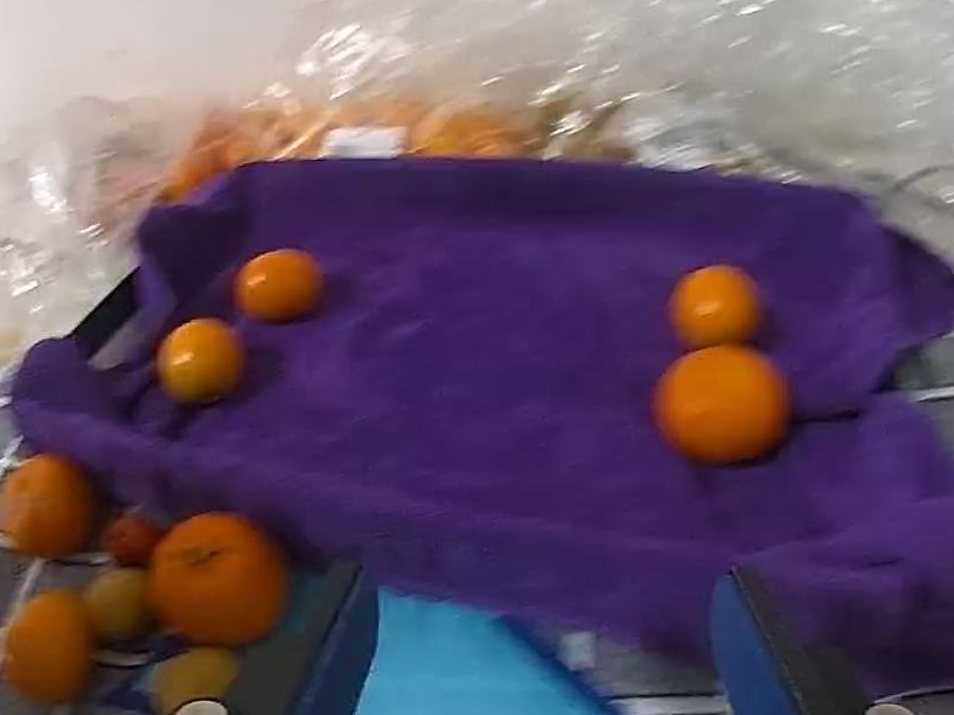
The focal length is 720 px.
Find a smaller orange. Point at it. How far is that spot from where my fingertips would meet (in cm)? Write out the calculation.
Where the fingertips would meet: at (548, 593), depth ≈ 12.9 cm
Smaller orange: at (716, 303), depth ≈ 25.6 cm
Ahead = object depth - fingertip depth = 25.6 - 12.9 = 12.7 cm
Right of the fingertips ≈ 6.2 cm
Down from the fingertips ≈ -7.0 cm
Straight-line distance = sqrt(ahead^2 + right^2 + down^2) = sqrt(12.7^2 + 6.2^2 + (-7.0)^2) = 15.8 cm
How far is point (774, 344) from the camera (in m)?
0.272
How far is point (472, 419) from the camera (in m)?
0.257
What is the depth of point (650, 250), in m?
0.321
